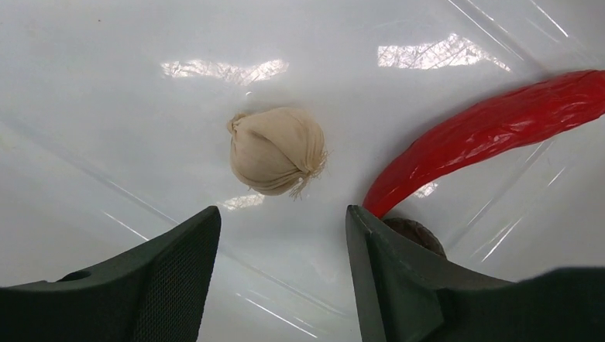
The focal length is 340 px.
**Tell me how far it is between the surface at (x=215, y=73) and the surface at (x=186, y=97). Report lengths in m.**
0.023

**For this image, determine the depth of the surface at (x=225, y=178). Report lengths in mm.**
207

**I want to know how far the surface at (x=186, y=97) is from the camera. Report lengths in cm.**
19.2

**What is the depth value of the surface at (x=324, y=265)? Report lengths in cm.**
22.5

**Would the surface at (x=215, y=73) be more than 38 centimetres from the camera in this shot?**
no

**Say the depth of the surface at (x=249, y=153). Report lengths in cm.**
18.0

